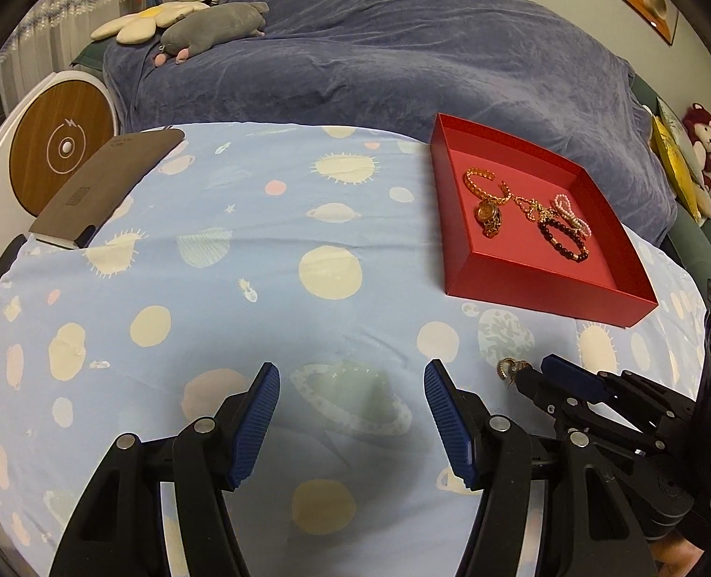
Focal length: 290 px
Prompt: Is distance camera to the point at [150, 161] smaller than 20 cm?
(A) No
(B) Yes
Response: A

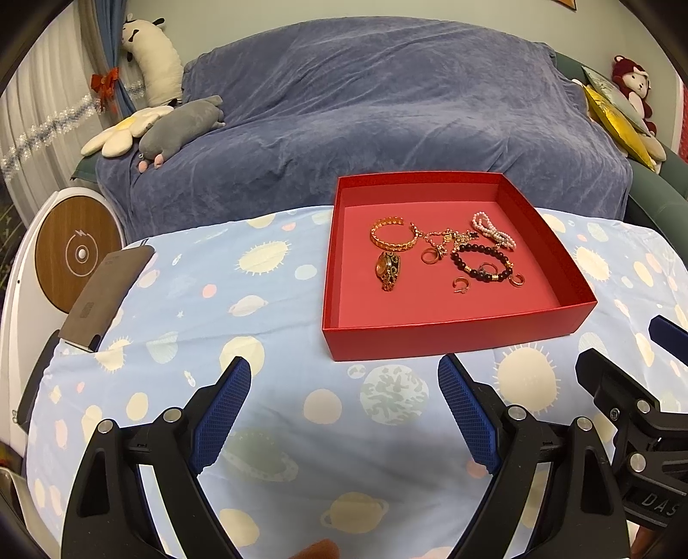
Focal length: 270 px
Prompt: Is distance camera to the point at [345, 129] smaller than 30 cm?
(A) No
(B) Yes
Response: A

